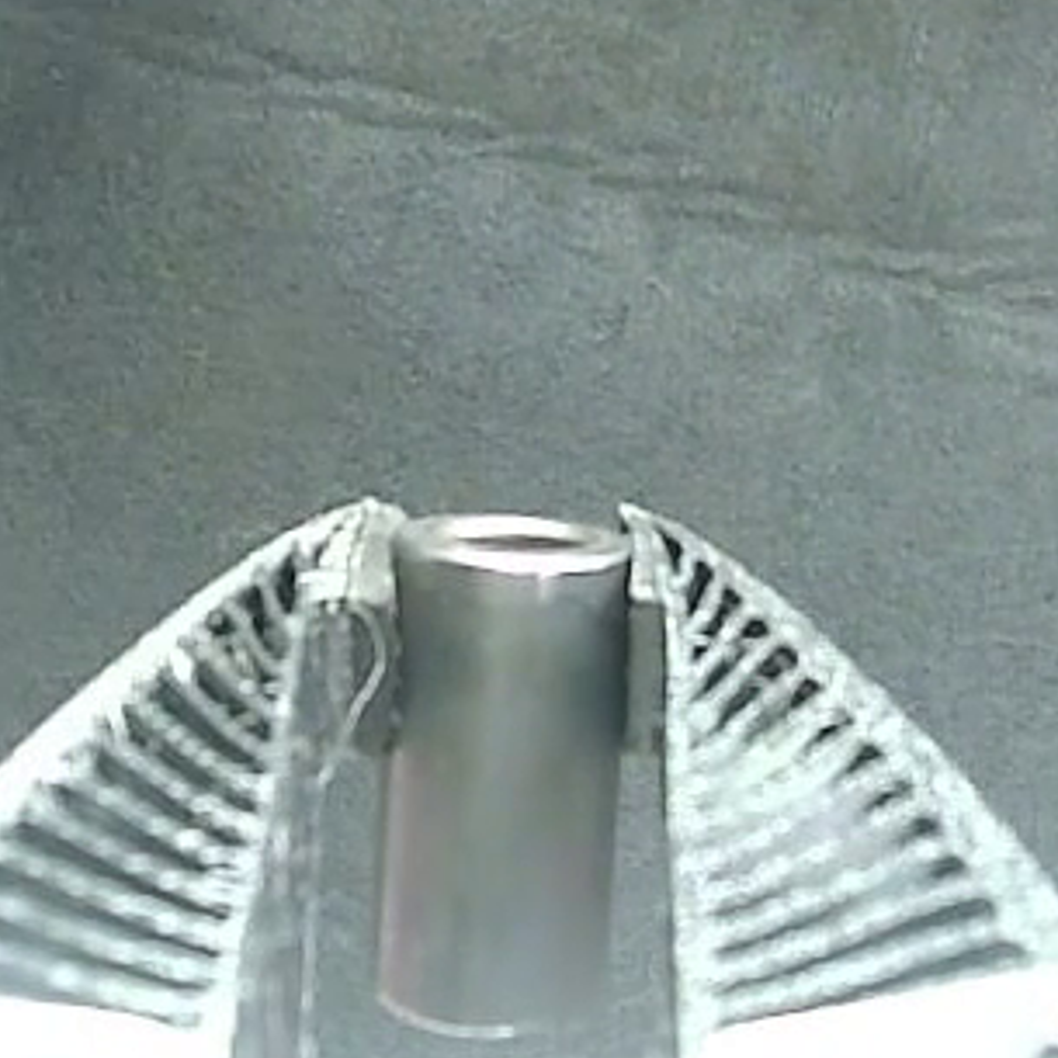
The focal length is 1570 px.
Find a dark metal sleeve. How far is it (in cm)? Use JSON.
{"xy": [497, 803], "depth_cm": 13.1}
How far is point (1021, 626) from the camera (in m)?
0.34
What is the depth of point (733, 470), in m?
0.34
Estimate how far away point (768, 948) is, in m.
0.09
